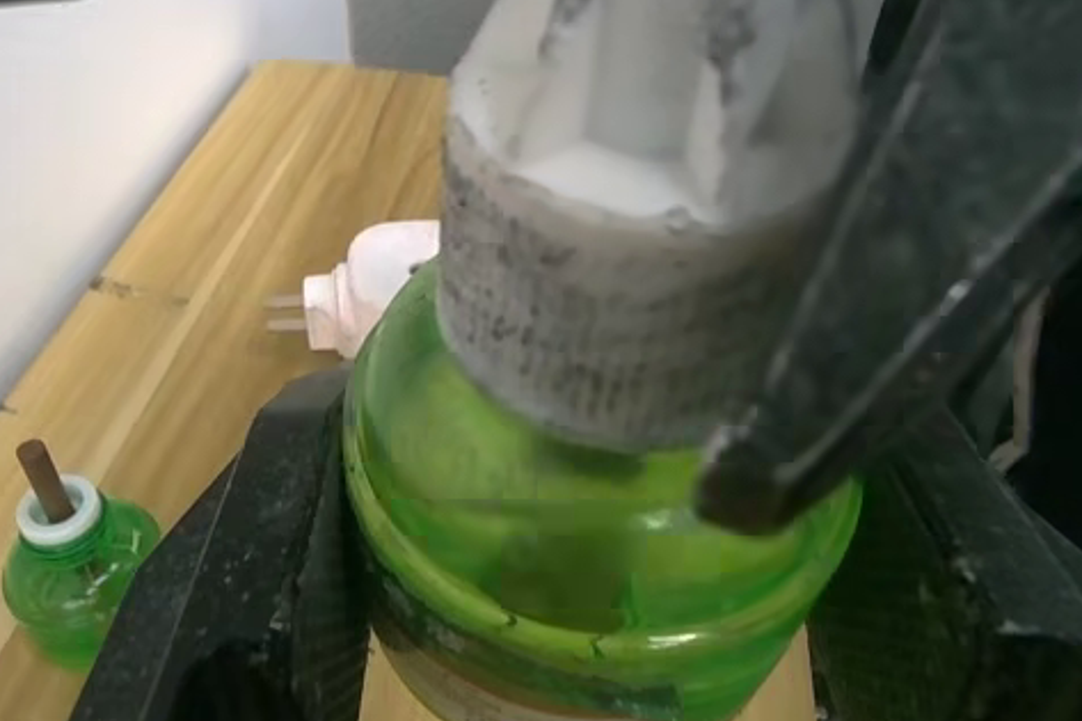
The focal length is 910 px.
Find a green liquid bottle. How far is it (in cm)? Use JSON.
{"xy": [593, 568], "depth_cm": 5.9}
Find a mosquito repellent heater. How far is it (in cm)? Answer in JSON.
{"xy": [369, 273], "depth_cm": 33.9}
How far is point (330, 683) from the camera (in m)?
0.064
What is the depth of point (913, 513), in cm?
6.5
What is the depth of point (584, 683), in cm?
6.1
